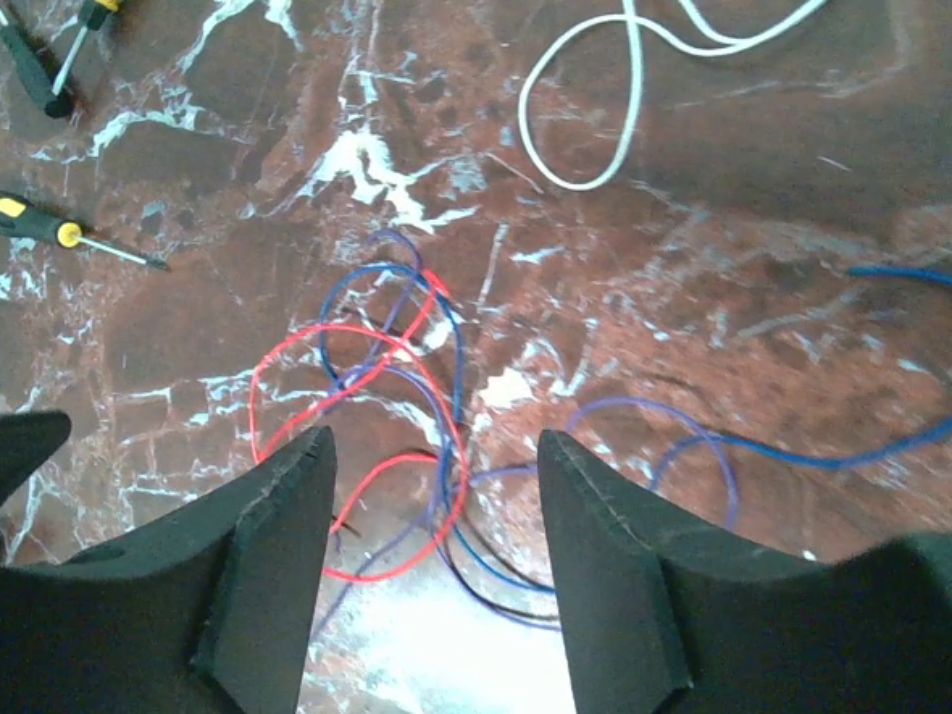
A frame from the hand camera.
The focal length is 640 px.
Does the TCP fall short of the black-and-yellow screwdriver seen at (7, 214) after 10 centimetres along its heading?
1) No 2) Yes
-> 2) Yes
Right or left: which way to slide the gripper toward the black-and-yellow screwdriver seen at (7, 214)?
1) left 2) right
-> 1) left
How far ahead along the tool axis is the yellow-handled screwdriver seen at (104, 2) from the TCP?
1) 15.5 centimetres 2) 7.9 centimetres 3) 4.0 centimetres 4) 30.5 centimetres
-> 4) 30.5 centimetres
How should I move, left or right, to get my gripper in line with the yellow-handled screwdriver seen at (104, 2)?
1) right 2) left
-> 2) left
